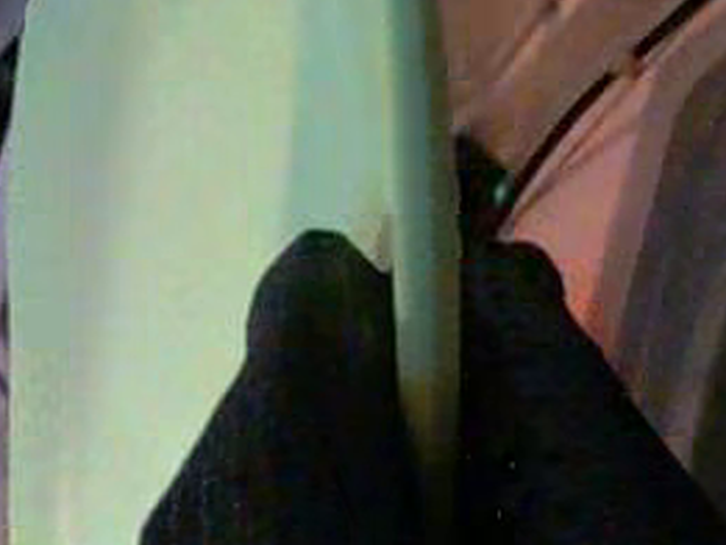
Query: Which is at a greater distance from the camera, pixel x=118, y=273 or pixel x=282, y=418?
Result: Pixel x=118, y=273
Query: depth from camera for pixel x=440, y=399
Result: 7.5cm
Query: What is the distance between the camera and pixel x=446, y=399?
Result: 7.5cm
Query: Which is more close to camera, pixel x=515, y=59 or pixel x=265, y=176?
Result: Pixel x=265, y=176
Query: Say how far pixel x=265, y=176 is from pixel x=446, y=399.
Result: 8.6cm
